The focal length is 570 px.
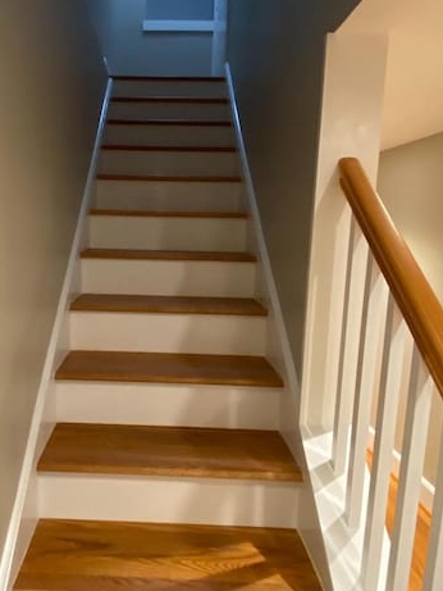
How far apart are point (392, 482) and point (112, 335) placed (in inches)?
66.8

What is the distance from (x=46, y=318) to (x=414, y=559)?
1.69m

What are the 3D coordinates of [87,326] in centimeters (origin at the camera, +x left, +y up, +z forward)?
(49, -11, 206)

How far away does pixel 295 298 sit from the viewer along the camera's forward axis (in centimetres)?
182

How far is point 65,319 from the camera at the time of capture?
2.00 m

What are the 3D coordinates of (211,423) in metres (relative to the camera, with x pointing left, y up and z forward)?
(0.04, -0.42, 1.90)

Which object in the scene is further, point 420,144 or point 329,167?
point 420,144

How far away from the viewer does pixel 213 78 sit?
12.6ft

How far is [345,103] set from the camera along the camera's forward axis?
1533 mm

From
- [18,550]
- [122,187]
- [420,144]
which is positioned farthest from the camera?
[420,144]

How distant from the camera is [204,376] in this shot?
1.89 m

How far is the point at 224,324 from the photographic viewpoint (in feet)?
6.96

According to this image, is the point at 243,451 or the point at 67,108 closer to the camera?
the point at 243,451

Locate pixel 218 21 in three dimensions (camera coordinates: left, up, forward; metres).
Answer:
(0.04, 2.08, 4.34)

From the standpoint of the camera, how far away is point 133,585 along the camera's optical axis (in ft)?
4.60

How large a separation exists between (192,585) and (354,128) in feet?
4.01

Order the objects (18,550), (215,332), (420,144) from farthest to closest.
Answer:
(420,144), (215,332), (18,550)

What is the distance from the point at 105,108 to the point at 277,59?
1443mm

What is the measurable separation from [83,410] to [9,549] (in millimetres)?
551

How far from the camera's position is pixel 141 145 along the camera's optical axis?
3020mm

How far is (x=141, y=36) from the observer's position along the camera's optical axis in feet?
14.9

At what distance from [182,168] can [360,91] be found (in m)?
1.57

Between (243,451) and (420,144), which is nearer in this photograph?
(243,451)
